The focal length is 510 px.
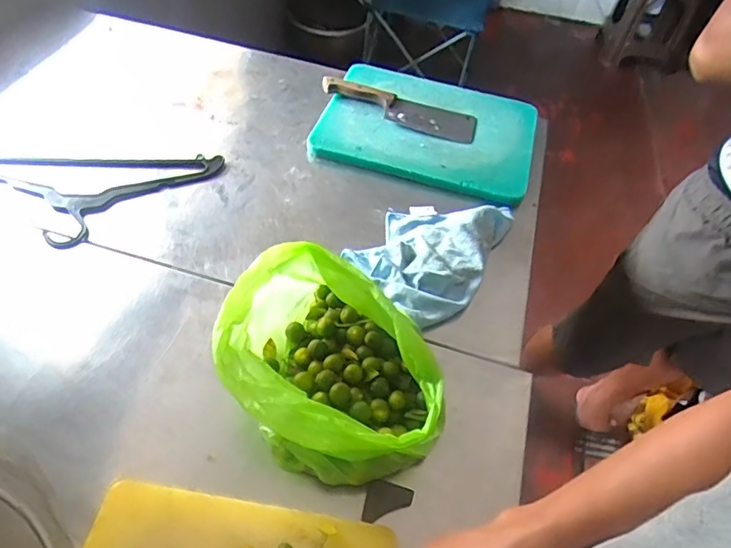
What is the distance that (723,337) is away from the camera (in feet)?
2.905

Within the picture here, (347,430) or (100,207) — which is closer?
(347,430)

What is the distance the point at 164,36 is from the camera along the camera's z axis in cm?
103.8

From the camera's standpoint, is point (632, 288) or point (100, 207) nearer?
point (100, 207)

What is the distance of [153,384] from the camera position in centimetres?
61.3

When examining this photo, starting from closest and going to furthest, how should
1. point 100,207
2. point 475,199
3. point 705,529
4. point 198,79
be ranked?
point 705,529, point 100,207, point 475,199, point 198,79

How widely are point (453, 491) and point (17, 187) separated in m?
0.790

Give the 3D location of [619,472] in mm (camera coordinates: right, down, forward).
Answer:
(207, 162, 415)

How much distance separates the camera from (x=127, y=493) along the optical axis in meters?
0.514

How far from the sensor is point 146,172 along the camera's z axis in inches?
32.37

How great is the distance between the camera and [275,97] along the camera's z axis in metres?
1.007

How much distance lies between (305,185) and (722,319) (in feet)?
2.403

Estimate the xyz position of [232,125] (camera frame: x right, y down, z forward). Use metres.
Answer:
(-0.243, -0.270, 0.926)

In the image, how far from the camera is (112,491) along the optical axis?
1.686 ft

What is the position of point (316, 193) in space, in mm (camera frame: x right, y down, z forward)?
(-82, -133, 846)

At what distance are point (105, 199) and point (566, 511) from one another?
748 millimetres

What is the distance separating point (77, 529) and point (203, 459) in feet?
0.454

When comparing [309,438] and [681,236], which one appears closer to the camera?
[309,438]

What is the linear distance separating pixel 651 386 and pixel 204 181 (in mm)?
1154

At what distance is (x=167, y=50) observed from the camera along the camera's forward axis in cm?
103.4

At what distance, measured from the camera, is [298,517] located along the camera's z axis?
51.2cm

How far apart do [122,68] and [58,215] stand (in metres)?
0.440

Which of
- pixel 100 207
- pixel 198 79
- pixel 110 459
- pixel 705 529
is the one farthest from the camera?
pixel 198 79
